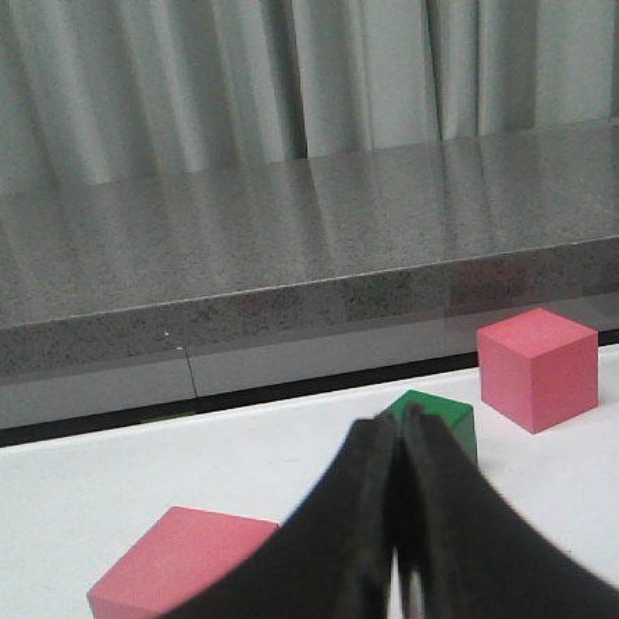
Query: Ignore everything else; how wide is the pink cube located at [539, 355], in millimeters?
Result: 81
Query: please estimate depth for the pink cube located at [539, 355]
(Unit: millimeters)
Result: 450
